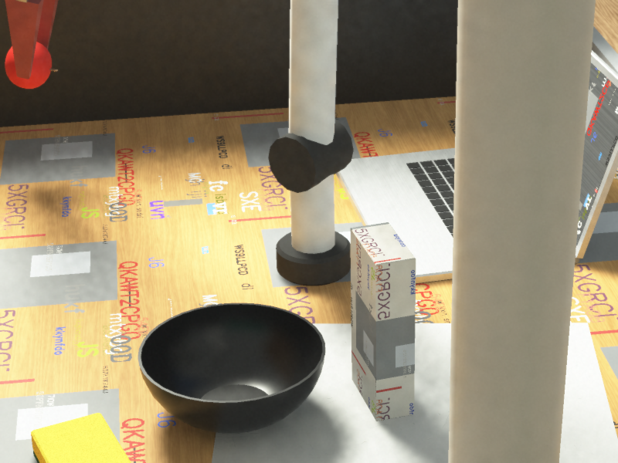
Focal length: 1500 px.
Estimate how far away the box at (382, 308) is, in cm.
150.0
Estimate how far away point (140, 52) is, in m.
2.150
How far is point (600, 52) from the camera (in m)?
2.093
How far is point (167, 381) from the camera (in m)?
1.525
